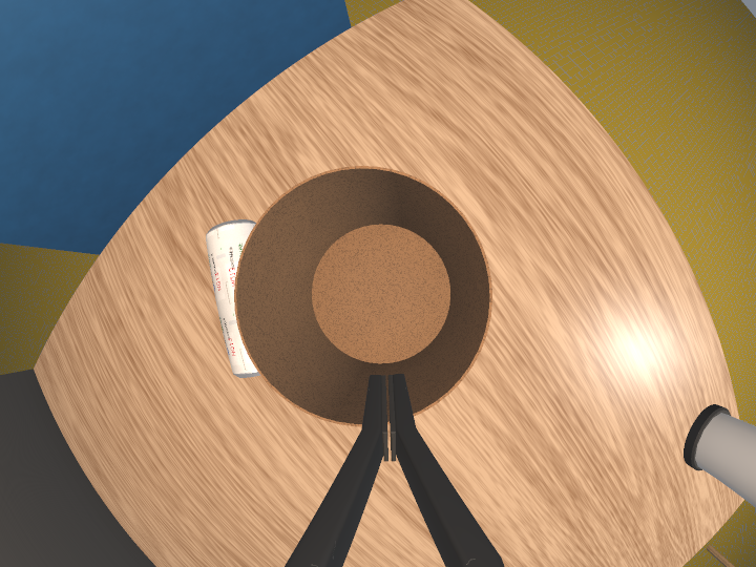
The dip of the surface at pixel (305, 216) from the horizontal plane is 89 degrees.
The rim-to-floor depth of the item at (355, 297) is 5.4 inches.
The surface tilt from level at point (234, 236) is 29 degrees.
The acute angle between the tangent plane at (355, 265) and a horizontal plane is 0 degrees.
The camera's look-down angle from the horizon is 85 degrees.
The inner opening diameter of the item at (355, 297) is 5.0 inches.
